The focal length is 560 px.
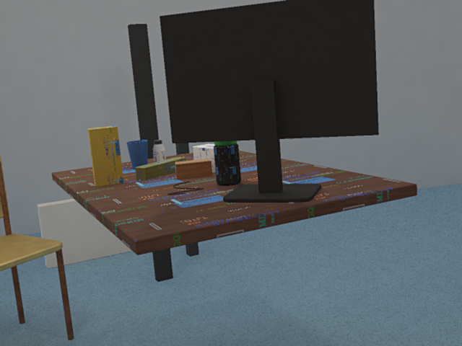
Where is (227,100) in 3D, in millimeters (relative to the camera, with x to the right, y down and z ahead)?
(-10, -179, 1377)

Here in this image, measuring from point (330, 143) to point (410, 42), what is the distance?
110.4 cm

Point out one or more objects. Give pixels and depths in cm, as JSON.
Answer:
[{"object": "block", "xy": [193, 169], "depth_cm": 170.9}, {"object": "monitor", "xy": [271, 81], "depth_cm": 130.5}]

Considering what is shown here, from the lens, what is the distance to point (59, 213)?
359.1cm

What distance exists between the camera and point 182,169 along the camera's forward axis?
1.704 m

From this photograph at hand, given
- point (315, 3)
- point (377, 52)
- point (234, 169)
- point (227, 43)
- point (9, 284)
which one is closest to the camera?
point (315, 3)

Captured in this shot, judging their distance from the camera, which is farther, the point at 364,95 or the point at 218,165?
the point at 218,165

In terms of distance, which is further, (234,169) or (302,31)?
(234,169)

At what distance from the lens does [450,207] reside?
4302 millimetres

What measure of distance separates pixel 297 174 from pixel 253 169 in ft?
0.656

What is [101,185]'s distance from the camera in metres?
1.698

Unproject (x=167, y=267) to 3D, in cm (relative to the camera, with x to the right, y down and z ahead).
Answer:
(-36.5, 54.4, 322.0)

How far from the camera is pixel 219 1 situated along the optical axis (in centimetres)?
448.4

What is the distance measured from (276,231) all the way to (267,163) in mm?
2727

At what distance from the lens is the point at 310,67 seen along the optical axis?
1.296m

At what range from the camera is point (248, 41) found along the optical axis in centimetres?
133.2

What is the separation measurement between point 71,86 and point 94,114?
11.02 inches

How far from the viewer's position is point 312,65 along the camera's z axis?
1294 millimetres
